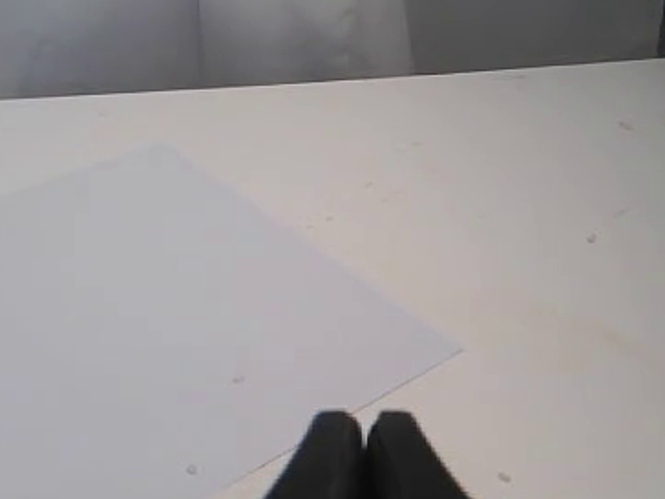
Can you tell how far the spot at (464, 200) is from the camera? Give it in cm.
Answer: It's 52.1 centimeters away.
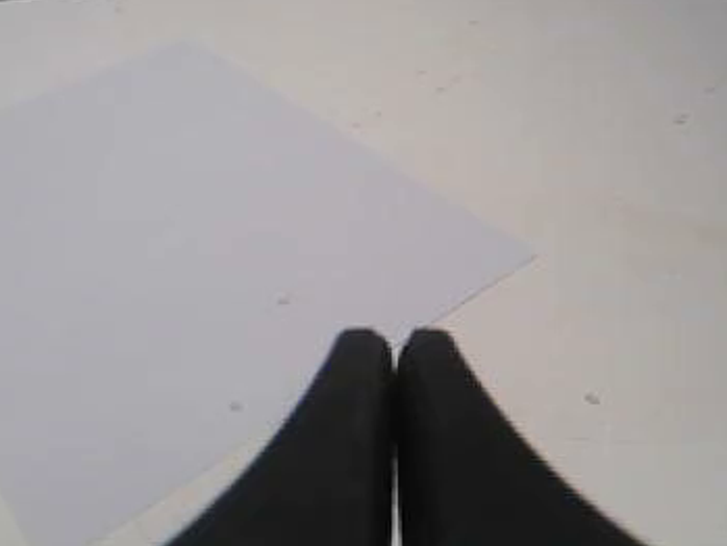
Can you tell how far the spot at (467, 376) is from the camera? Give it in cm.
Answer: It's 10.3 centimeters away.
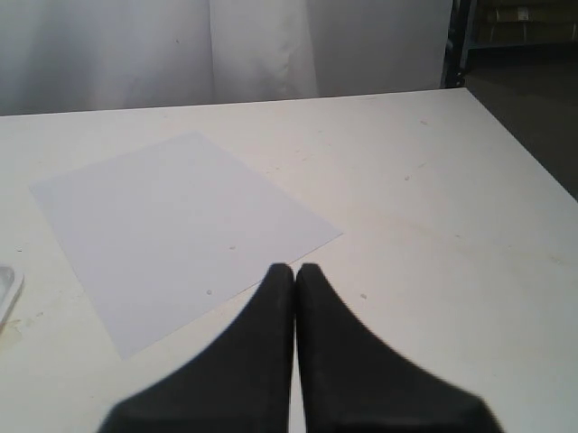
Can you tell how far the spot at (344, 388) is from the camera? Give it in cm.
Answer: It's 6.0 centimeters away.
